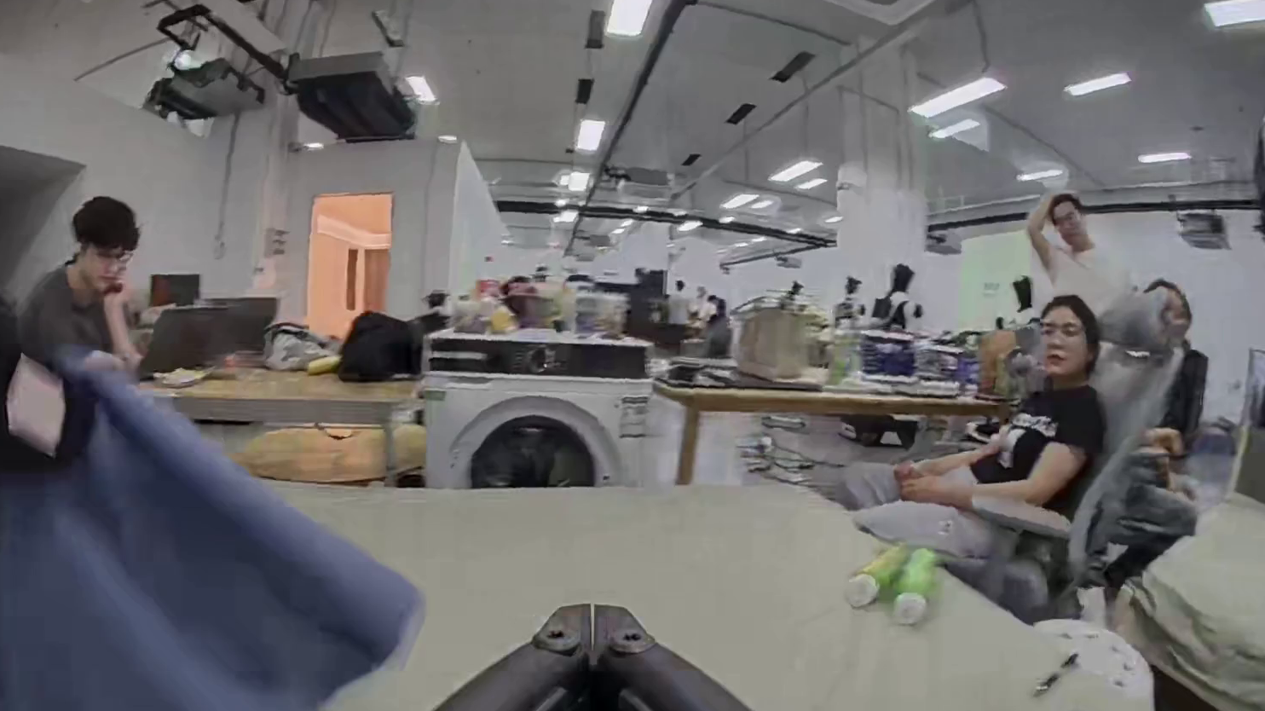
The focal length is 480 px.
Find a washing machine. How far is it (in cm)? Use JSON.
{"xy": [530, 409], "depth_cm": 125.5}
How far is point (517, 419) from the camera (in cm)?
128.0
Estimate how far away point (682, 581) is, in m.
0.61
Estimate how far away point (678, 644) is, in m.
0.48
